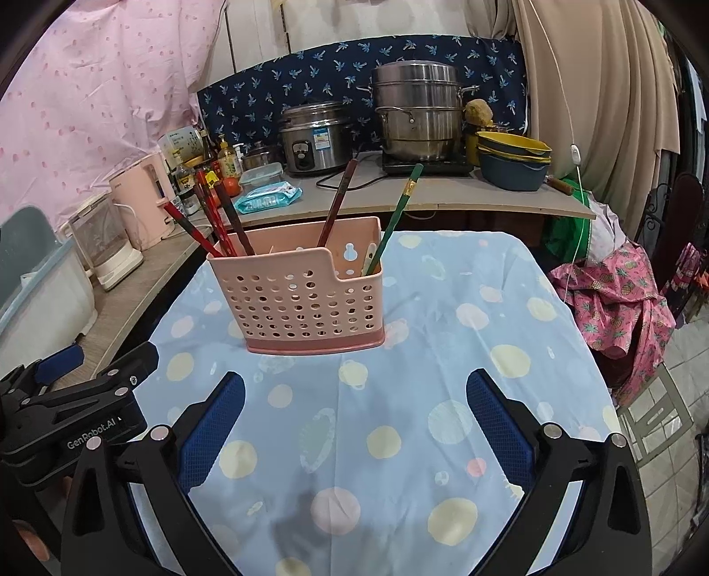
Which is closest to the camera between the spot at pixel <429, 366> and the spot at pixel <504, 161>?
The spot at pixel <429, 366>.
Now find how far the spot at pixel <429, 366> is from the spot at pixel <225, 468>. (Unit: inches)
10.1 inches.
I need the depth offset of the spot at pixel <585, 224> relative to the spot at pixel <430, 365>, please. (Unit: inches)
12.7 inches.
Now find how far the spot at pixel <316, 303> is from the spot at pixel <396, 97>. (Unit: inches)
26.8 inches.
Along the viewing direction, how far away is the spot at pixel <225, 468>, in inches?
8.9 inches.
Would you say the spot at pixel <316, 303> or the spot at pixel <396, 97> is farther from the camera?
The spot at pixel <396, 97>.
What is the distance between the spot at pixel <504, 161> and the spot at pixel <585, 224>, measured point to point, in inches?
14.2 inches.
